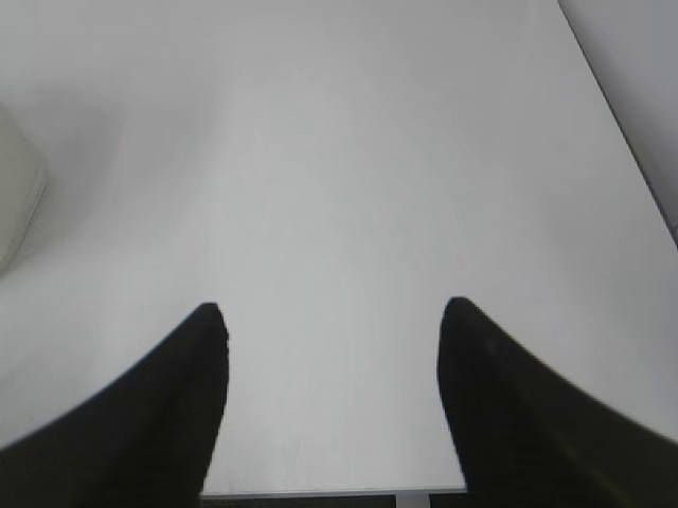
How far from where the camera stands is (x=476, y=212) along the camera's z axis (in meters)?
0.415

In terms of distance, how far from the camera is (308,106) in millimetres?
491

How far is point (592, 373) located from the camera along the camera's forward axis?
1.112ft

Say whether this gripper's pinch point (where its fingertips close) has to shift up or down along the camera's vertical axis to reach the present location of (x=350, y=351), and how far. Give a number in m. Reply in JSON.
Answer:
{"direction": "down", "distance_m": 0.053}

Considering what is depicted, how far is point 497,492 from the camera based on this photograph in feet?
0.282

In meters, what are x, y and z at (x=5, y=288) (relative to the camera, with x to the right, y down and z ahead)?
(-0.245, 0.039, 0.383)

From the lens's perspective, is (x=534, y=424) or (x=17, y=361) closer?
(x=534, y=424)

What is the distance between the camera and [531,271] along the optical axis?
1.258 feet

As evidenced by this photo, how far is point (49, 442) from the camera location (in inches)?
2.69

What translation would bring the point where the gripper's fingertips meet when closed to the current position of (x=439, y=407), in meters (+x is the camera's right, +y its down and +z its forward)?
(0.062, 0.083, 0.206)

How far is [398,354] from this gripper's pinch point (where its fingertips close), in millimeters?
237

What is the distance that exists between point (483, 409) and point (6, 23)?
675 millimetres

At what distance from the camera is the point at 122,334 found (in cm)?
36.1

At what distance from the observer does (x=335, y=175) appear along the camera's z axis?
0.441 m

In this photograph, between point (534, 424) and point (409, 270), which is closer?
point (534, 424)

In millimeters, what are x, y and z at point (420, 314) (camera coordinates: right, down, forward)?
(55, 56, 364)

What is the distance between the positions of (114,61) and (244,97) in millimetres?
147

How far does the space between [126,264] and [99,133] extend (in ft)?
0.490

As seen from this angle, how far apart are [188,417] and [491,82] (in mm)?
484

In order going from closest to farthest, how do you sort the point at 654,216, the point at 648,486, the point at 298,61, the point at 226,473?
the point at 648,486
the point at 226,473
the point at 654,216
the point at 298,61

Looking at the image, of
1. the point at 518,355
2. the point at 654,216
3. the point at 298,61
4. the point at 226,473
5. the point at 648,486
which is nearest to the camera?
the point at 648,486

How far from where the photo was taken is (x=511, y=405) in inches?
3.11

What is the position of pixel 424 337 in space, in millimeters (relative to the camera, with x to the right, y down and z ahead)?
(57, 70, 355)

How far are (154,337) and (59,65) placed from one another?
33.4 centimetres

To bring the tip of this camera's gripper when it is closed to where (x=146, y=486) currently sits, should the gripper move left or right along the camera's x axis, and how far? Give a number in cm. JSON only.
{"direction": "left", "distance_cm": 2.6}

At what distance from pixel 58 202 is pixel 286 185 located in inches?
7.30

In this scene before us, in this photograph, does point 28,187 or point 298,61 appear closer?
point 28,187
